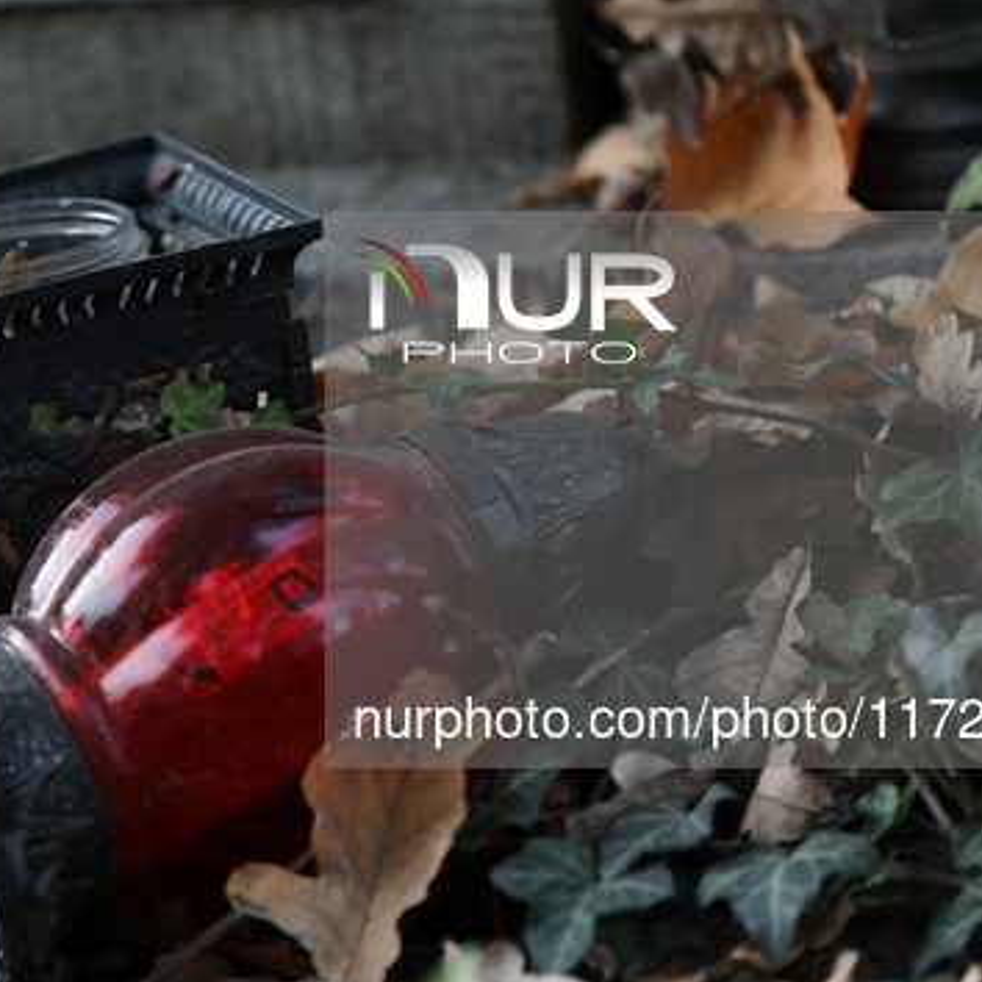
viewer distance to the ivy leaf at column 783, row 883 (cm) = 51
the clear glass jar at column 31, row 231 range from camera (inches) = 25
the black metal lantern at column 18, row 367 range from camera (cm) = 60
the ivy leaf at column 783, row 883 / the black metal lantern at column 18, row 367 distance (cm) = 23
